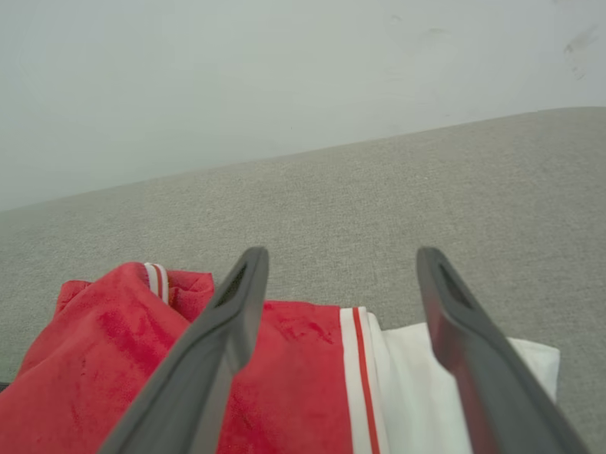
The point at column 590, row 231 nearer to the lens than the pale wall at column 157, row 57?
Yes.

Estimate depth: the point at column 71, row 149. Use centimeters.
~65.7 centimeters.

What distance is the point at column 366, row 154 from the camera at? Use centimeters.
~41.4 centimeters.

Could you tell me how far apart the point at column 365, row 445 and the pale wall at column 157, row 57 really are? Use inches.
~22.5 inches.

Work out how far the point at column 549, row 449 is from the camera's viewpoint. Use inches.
~2.2 inches.

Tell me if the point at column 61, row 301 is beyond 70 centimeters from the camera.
No.

